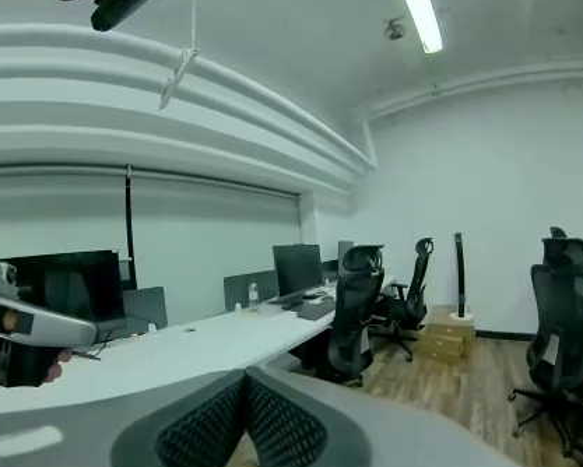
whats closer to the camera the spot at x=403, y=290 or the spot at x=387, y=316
spot at x=387, y=316
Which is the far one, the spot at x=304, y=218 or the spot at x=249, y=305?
spot at x=304, y=218
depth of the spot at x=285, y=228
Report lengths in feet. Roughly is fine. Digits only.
7
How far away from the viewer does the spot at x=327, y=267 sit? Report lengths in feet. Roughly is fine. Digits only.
8
